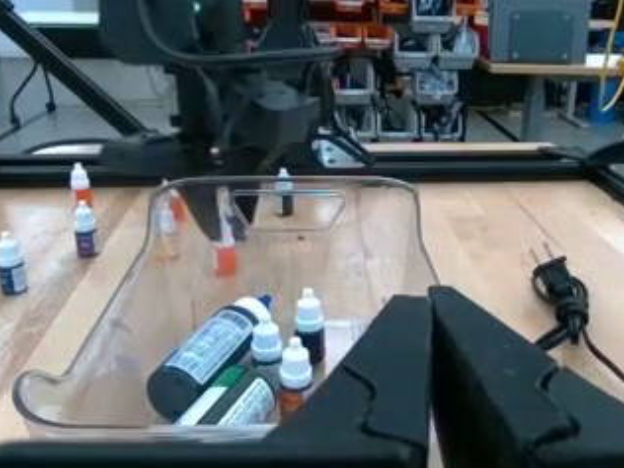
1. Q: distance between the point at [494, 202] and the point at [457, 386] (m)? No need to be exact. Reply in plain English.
The straight-line distance between the point at [494, 202] and the point at [457, 386] is 0.63 m.
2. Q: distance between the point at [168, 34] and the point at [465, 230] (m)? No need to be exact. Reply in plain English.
The straight-line distance between the point at [168, 34] and the point at [465, 230] is 0.34 m.
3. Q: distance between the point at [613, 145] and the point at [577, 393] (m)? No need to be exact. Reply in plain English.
The straight-line distance between the point at [613, 145] and the point at [577, 393] is 0.75 m.
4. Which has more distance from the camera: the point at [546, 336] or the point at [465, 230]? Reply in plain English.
Of the point at [465, 230] and the point at [546, 336], the one sitting further away is the point at [465, 230].
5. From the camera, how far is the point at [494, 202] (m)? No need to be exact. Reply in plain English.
Relative to the camera, the point at [494, 202] sits at a depth of 0.68 m.
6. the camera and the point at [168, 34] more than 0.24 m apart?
Yes
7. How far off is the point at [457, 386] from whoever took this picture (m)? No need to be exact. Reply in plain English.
The distance between the lens and the point at [457, 386] is 0.08 m.
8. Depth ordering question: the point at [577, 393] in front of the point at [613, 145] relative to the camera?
Yes
